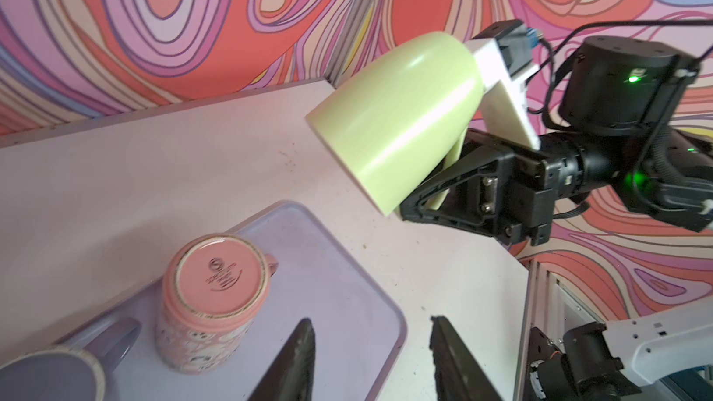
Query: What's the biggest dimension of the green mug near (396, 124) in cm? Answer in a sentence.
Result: It measures roughly 10.3 centimeters.
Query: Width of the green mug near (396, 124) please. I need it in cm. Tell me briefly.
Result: Approximately 7.0 centimeters.
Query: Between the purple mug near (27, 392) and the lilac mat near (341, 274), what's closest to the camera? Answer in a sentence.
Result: The purple mug is closer.
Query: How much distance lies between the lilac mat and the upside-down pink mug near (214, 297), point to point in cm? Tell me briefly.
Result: About 22.7 centimeters.
